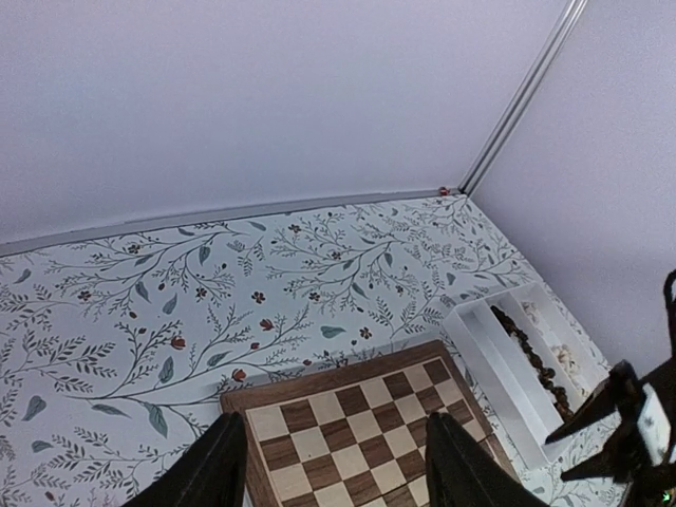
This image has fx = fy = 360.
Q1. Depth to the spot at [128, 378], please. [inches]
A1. 12.0 in

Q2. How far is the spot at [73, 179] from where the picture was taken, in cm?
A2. 35.9 cm

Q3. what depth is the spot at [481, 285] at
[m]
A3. 0.606 m

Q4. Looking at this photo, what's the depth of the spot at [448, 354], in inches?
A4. 17.2 in

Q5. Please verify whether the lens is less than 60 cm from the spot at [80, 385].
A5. yes

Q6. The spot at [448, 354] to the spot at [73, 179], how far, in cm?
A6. 52.4 cm

